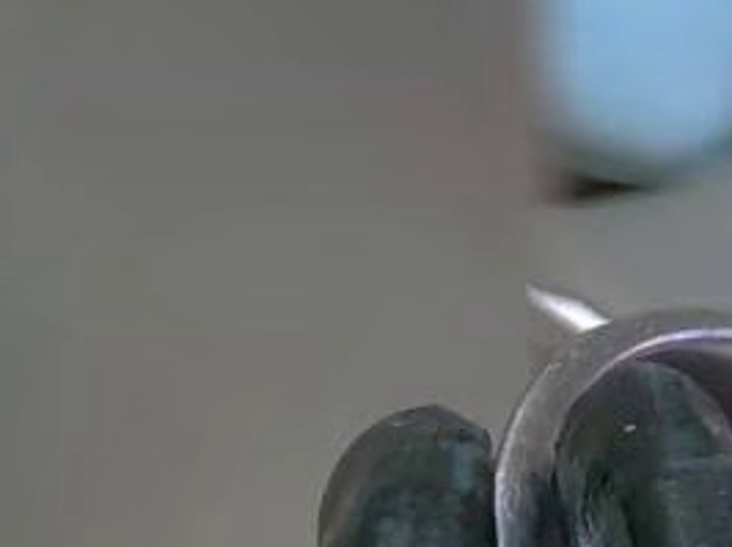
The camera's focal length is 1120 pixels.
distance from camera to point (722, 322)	5.5 inches
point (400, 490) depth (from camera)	2.9 inches
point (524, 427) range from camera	3.7 inches
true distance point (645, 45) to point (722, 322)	30.5 inches
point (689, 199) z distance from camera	34.9 inches
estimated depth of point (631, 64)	34.4 inches
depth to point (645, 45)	34.4 inches
